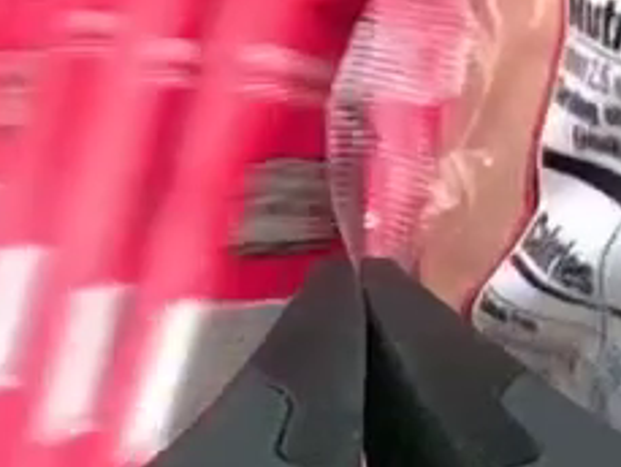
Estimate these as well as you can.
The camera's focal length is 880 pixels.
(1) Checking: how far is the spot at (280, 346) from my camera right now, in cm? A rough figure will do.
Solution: 8
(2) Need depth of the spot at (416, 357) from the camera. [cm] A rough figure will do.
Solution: 8
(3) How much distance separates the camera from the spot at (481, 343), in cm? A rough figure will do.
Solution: 8
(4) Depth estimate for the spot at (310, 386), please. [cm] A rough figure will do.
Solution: 7
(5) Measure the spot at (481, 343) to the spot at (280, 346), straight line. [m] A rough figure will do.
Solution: 0.02
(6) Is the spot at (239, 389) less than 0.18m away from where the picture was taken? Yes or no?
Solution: Yes.
